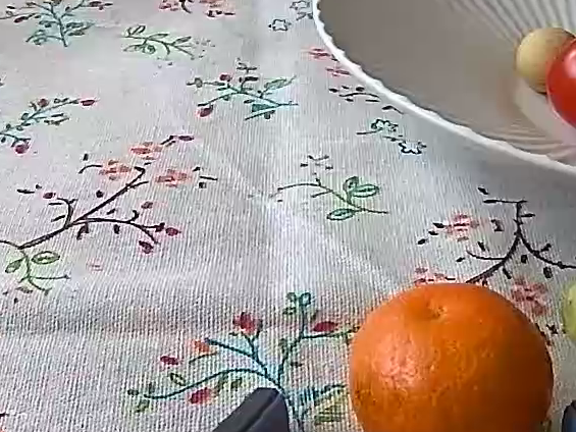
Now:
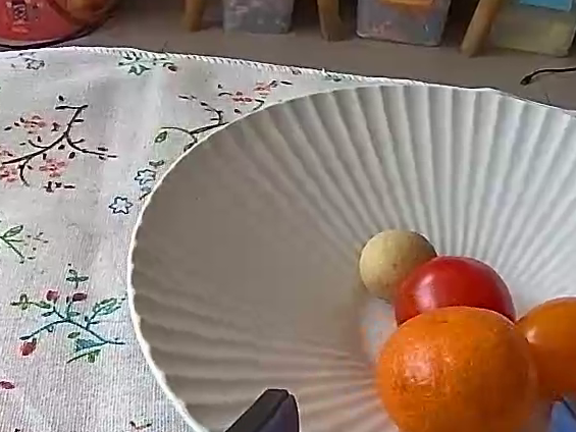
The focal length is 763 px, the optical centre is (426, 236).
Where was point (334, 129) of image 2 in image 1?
out of view
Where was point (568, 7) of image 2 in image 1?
out of view
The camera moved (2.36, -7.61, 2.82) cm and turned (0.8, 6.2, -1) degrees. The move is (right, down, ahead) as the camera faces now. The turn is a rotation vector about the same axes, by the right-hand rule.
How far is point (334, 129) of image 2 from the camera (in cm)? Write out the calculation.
Match in image 1: out of view, so can't triangulate
Depth by eye ≈ 28.6 cm
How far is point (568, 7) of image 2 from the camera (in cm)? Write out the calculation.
Match in image 1: out of view, so can't triangulate
Depth by eye ≈ 118.0 cm
